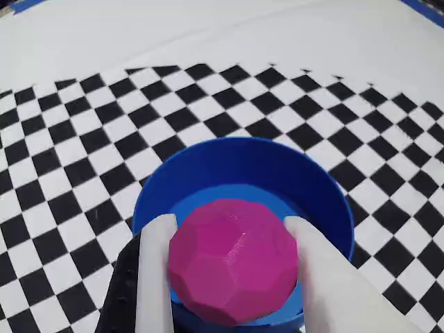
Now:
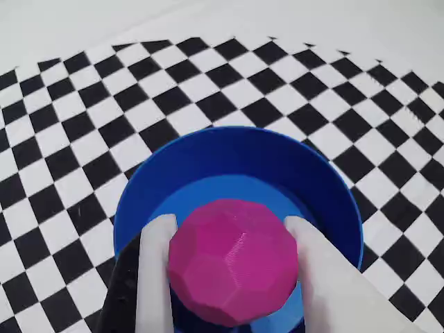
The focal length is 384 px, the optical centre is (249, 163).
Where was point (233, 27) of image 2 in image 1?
[237, 54]
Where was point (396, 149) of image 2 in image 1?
[386, 162]
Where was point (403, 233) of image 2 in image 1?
[393, 235]
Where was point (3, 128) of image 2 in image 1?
[23, 139]
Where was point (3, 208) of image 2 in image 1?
[23, 210]
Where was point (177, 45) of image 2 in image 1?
[185, 70]
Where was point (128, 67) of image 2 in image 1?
[141, 89]
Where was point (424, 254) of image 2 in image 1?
[413, 254]
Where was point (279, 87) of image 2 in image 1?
[279, 108]
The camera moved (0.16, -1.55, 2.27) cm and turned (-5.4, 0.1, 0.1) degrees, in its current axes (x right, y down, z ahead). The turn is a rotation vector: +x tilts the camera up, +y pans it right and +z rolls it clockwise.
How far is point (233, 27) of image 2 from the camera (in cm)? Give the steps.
Same point in image 1: (237, 54)
Lens distortion: too large to triangulate
Estimated depth ≈ 28.0 cm
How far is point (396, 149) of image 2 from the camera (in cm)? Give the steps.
Same point in image 1: (386, 162)
Lens distortion: too large to triangulate
Estimated depth ≈ 22.2 cm
